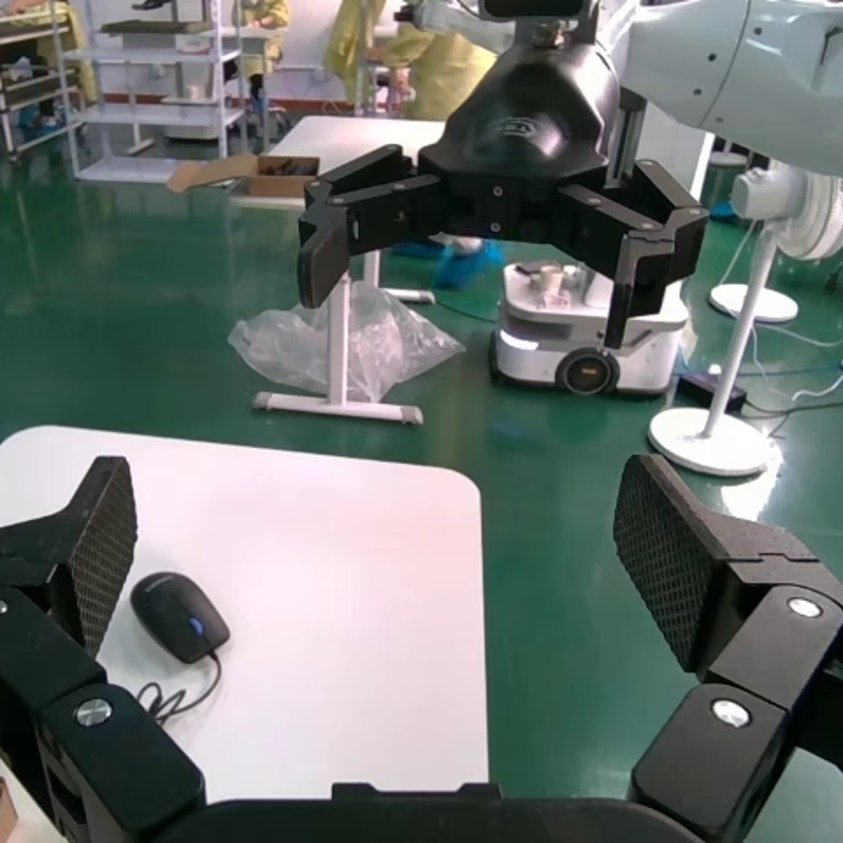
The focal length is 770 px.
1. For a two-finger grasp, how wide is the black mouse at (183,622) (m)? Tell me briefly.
The black mouse at (183,622) has a width of 0.053 metres.
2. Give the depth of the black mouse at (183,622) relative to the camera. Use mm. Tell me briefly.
From the viewpoint of this photo, the black mouse at (183,622) is 609 millimetres away.
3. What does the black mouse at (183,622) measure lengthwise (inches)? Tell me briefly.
The estimated length of the black mouse at (183,622) is 3.1 inches.
